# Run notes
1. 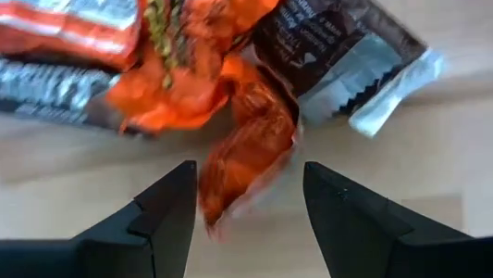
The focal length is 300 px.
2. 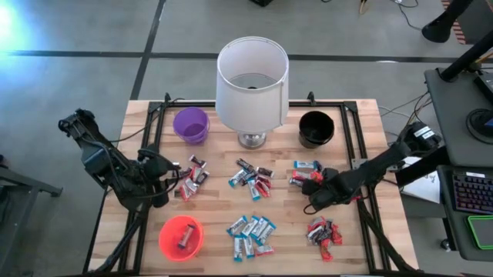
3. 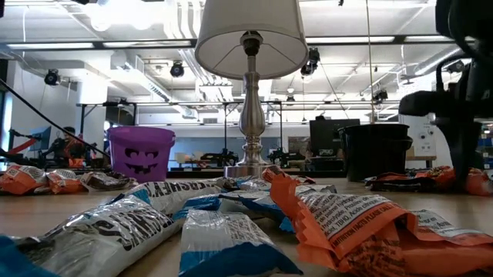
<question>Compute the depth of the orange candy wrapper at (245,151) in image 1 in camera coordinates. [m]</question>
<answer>0.103 meters</answer>
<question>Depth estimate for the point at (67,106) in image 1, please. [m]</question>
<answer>0.111 meters</answer>
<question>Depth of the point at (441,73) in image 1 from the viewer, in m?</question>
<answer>0.108 meters</answer>
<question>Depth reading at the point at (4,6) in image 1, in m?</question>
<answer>0.102 meters</answer>
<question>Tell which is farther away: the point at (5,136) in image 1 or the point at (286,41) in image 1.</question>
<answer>the point at (5,136) in image 1</answer>
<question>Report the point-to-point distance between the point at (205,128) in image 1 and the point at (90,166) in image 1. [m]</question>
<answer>0.057 meters</answer>
